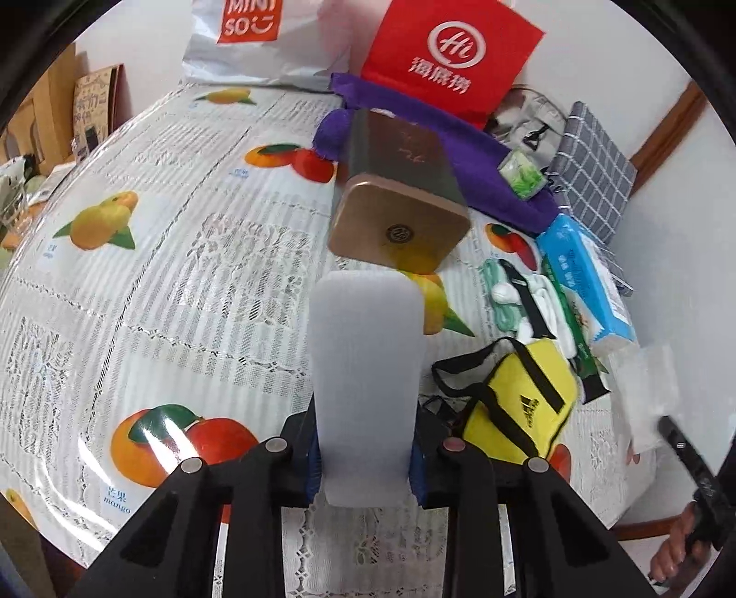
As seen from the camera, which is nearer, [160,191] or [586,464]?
[160,191]

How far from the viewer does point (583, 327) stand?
0.601 feet

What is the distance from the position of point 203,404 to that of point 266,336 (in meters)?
0.050

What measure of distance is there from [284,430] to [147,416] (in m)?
0.083

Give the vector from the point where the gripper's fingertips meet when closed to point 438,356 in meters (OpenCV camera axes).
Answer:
(0.048, -0.011, 0.046)

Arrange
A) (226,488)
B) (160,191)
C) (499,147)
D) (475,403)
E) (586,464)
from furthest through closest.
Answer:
(499,147), (586,464), (160,191), (475,403), (226,488)

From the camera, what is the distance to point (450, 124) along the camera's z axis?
35.5 centimetres

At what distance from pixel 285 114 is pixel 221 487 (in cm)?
34.9

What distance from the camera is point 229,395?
0.124 metres

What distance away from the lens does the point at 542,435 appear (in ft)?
0.465

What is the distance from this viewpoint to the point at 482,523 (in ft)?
0.150

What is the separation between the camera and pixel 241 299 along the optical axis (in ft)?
0.487

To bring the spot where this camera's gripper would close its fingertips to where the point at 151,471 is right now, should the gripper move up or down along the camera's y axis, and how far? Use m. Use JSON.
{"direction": "down", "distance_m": 0.038}

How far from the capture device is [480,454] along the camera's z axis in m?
0.071

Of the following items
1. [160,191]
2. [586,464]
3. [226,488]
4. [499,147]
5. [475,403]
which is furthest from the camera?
[499,147]

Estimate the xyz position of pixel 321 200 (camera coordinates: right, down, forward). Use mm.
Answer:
(-33, -92, 205)

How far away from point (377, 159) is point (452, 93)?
34.2cm

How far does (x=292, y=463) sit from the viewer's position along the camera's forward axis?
7.1cm

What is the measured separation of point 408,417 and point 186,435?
4.18 inches

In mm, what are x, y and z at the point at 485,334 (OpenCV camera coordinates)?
(93, 11, 200)

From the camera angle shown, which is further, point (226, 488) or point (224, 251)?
point (224, 251)

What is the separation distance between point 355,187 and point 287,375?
0.104 m

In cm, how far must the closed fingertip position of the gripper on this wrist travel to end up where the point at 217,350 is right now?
7.7

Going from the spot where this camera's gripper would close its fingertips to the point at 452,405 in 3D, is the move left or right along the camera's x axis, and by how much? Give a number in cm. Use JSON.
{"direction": "right", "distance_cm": 5.3}

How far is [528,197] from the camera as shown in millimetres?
341

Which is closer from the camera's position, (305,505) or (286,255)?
(305,505)

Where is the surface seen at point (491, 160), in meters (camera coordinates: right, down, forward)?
(0.209, -0.260, 0.375)
